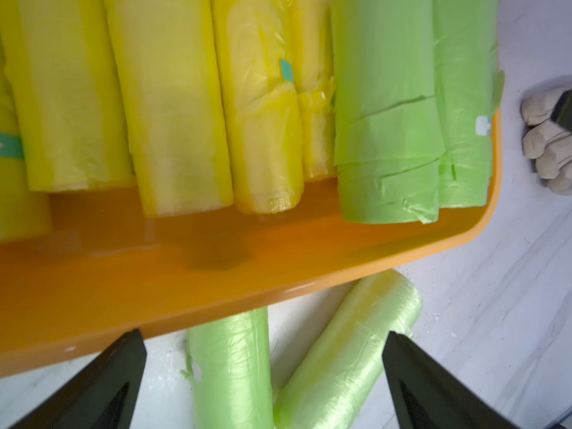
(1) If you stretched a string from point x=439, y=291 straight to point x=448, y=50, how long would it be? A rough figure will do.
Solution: Between point x=439, y=291 and point x=448, y=50, the distance is 9 inches.
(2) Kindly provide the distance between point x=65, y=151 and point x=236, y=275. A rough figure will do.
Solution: Point x=65, y=151 and point x=236, y=275 sit about 4 inches from each other.
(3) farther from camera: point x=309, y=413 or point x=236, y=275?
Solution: Between point x=309, y=413 and point x=236, y=275, the greater distance from the camera belongs to point x=309, y=413.
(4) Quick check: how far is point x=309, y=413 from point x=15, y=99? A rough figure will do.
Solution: The distance separating point x=309, y=413 and point x=15, y=99 is roughly 9 inches.
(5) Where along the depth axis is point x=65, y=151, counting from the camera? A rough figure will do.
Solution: The depth at point x=65, y=151 is 4 inches.
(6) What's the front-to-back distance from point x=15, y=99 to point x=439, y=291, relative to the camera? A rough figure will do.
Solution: The distance from the camera to point x=439, y=291 exceeds that to point x=15, y=99 by 7 inches.
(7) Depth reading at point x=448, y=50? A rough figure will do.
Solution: The range from the camera to point x=448, y=50 is 5 inches.
